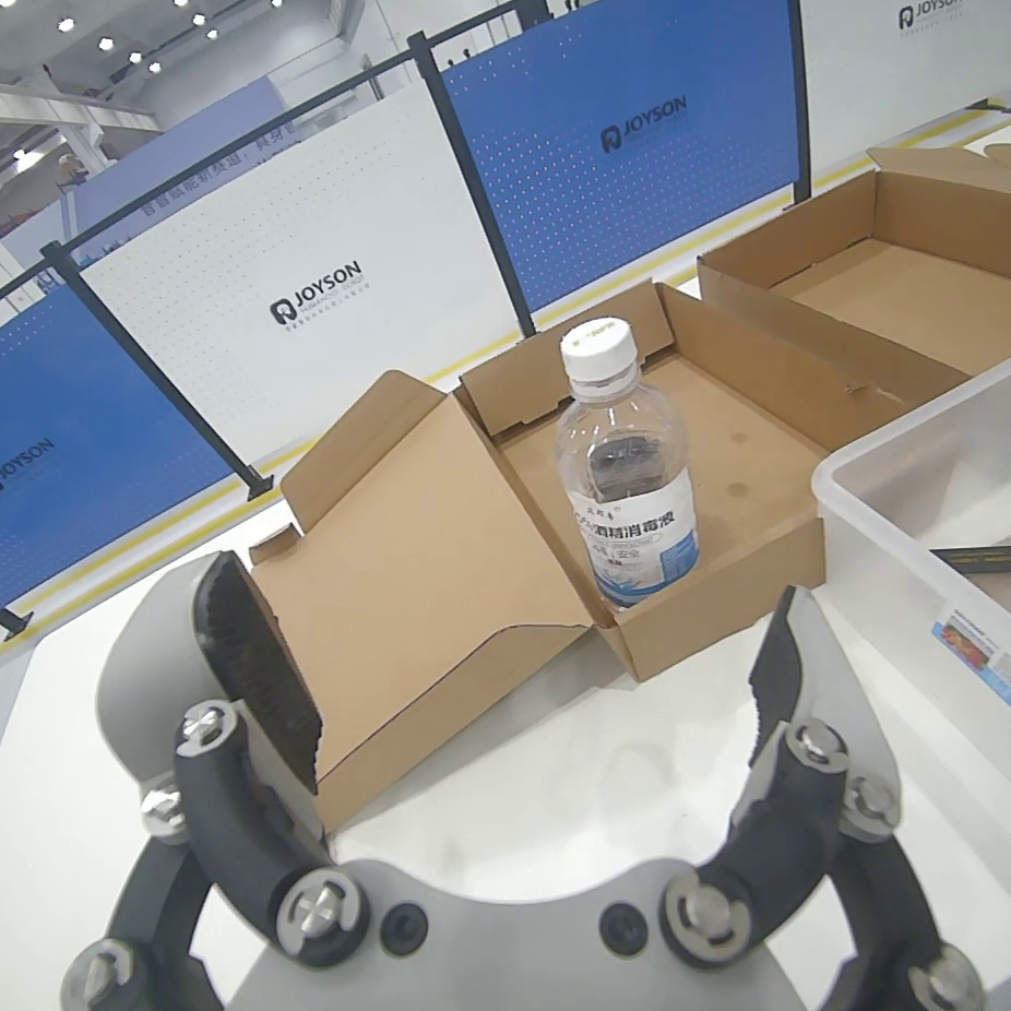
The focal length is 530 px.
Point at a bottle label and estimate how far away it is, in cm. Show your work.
Pixel: (642, 543)
Edge pixels: (589, 550), (695, 528)
Size in the image = √((695 - 589)² + (550 - 528)²) = 108 px
Actual size ≈ 5.6 cm
Distance = focal length × actual size / size in the image = 530 × 5.6 / 108 = 27.5 cm
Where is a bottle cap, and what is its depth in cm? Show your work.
Pixel: (598, 351)
Edge pixels: (563, 360), (634, 342)
Size in the image = √((634 - 563)² + (360 - 342)²) = 73 px
Actual size ≈ 3.0 cm
Distance = focal length × actual size / size in the image = 530 × 3.0 / 73 = 21.8 cm
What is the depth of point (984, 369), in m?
0.36
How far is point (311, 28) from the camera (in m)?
2.73
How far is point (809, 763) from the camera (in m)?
0.08
